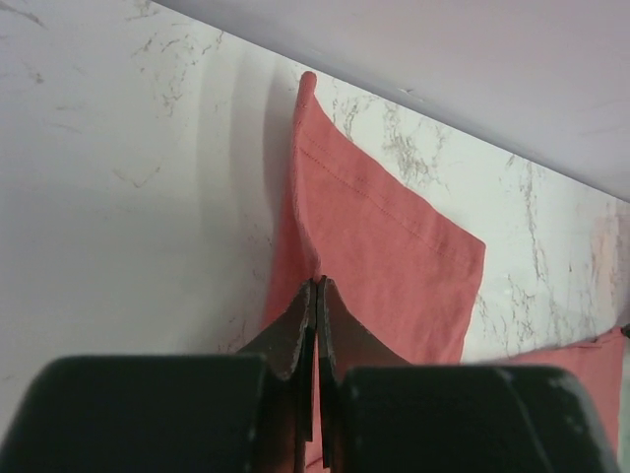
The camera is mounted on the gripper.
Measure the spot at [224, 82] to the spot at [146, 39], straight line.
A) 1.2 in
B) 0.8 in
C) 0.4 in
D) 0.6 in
A
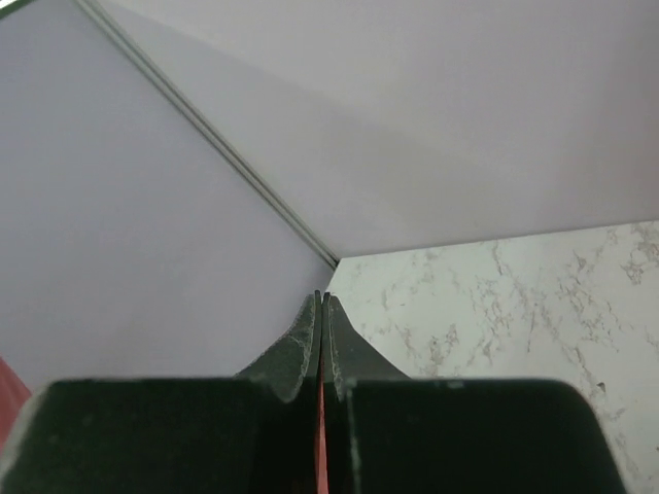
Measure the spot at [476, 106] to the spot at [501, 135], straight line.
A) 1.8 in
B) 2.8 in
B
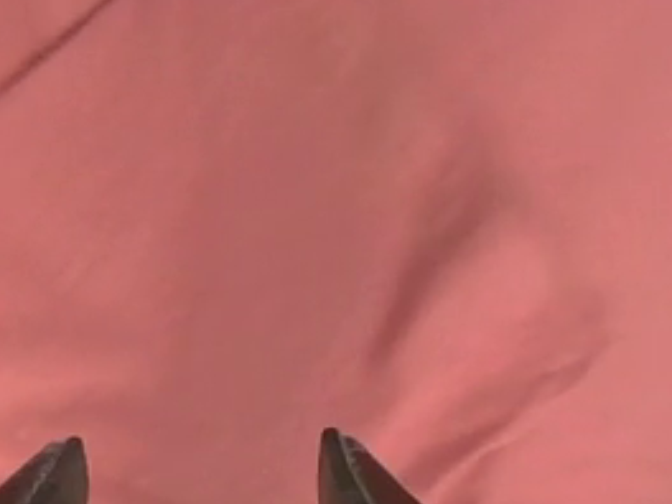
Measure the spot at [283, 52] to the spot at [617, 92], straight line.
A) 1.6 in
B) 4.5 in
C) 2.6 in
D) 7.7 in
B
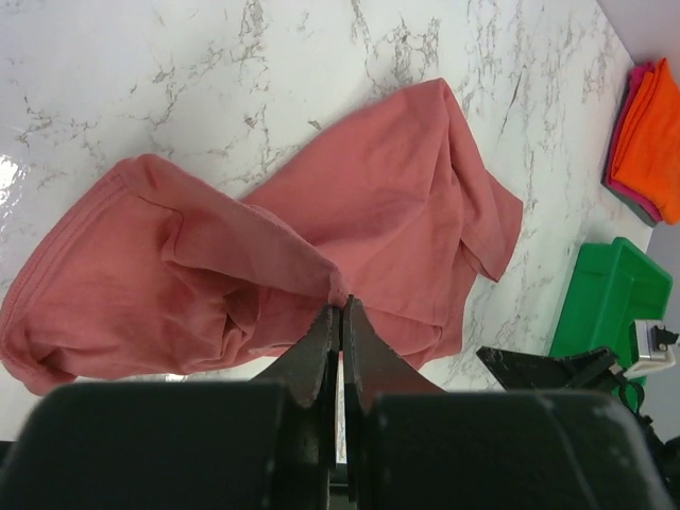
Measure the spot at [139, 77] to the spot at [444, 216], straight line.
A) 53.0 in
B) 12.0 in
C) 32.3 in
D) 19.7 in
B
